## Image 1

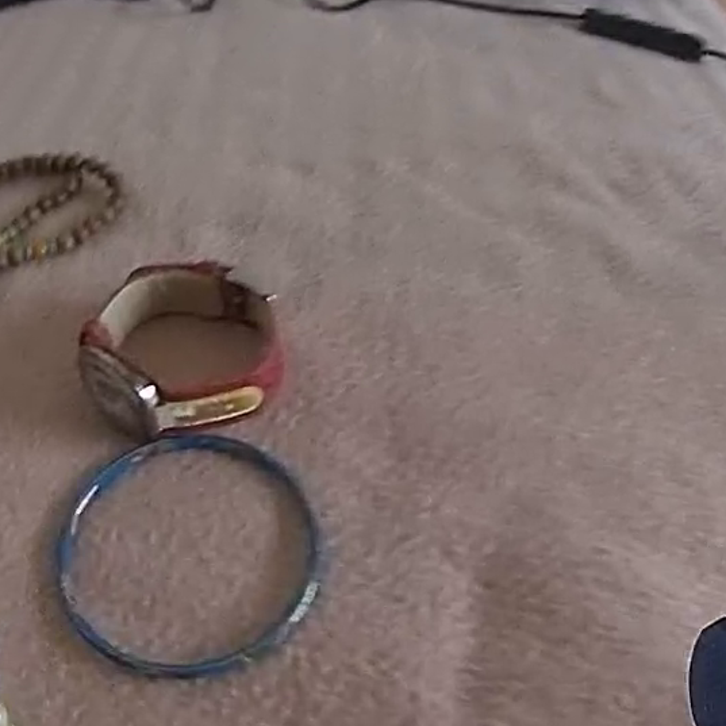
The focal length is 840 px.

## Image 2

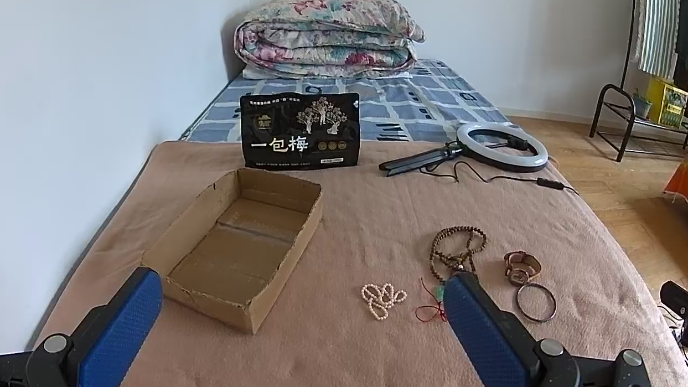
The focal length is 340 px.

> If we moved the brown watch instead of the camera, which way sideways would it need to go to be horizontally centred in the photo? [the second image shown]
left
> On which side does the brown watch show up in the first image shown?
left
